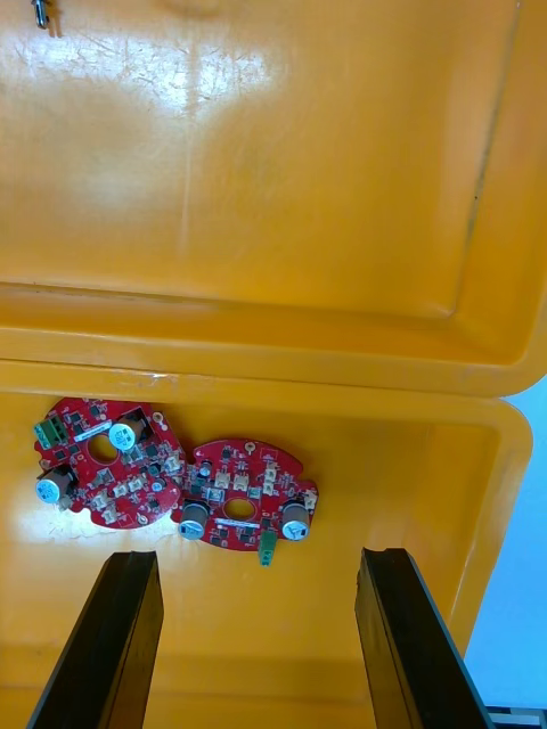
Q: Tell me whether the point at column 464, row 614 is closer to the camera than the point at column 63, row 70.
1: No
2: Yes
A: 1: No
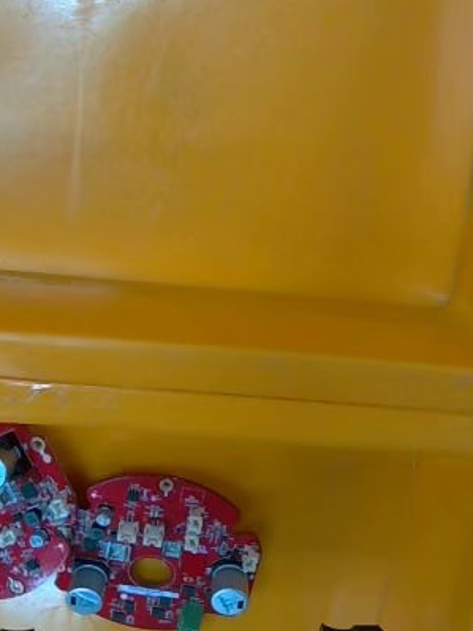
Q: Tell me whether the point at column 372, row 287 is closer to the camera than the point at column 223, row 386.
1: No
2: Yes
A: 1: No
